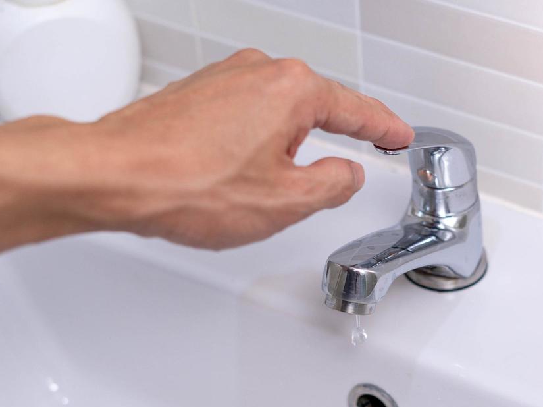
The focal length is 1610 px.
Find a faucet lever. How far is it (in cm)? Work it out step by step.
Pixel: (438, 158)
Edge pixels: (376, 146), (475, 168)
Apparent span = √((475 - 376)² + (168 - 146)²) = 101 px
Actual span ≈ 5.8 cm
Depth = focal length × actual span / apparent span = 1610 × 5.8 / 101 = 92.5 cm
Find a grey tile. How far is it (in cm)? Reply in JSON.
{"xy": [455, 85], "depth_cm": 98.8}
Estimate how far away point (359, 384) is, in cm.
95.7
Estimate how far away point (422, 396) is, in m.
0.94
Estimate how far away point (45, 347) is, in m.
1.06
